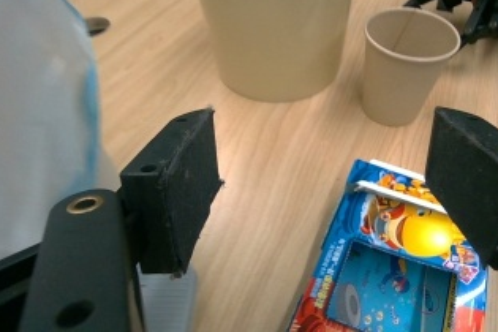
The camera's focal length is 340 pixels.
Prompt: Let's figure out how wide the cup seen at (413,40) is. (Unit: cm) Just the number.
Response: 6.0

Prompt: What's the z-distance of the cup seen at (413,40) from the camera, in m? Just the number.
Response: 0.308

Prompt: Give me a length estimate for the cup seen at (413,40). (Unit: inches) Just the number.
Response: 3.9

